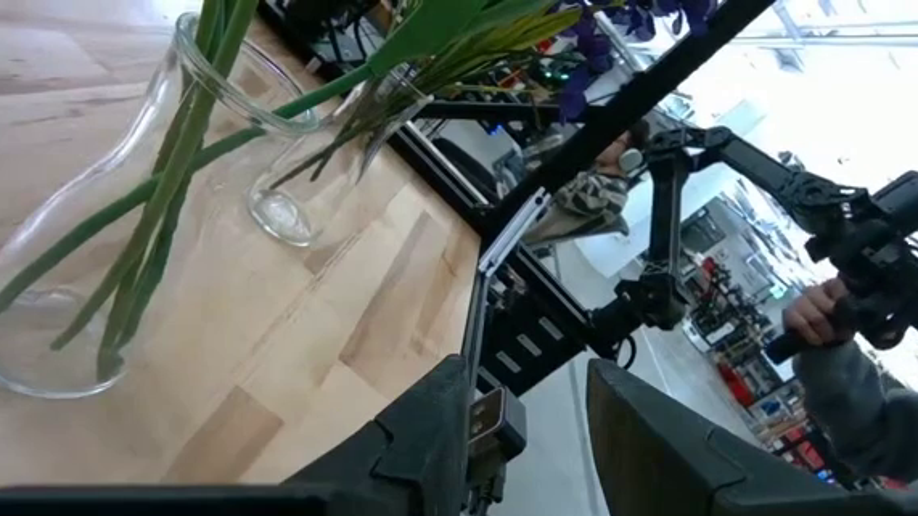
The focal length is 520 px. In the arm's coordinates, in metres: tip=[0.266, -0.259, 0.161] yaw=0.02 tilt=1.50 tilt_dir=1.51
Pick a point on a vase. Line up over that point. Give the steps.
Vase: pixel (28, 298)
Where the gripper would land: below the picture
Error right in the picture ≈ -0.099 m
Error up in the picture ≈ 0.068 m
Picture right, in the arm's axes = (cos(yaw), sin(yaw)) = (cos(0.02), sin(0.02)) = (1.000, 0.020)
Picture up, in the arm's axes = (-sin(yaw), cos(yaw)) = (-0.020, 1.000)
Move = error right × picture right + error up × picture up = -0.099 × (1.000, 0.020) + 0.068 × (-0.020, 1.000) = (-0.100, 0.066) m
Target = tip + move = (0.266, -0.259) + (-0.100, 0.066) = (0.166, -0.193) m
Length of the move = √((-0.100)² + 0.066²) = 0.120 m
Lined up before the move (within 0.02 m)? 0.120 ≥ 0.02, so no
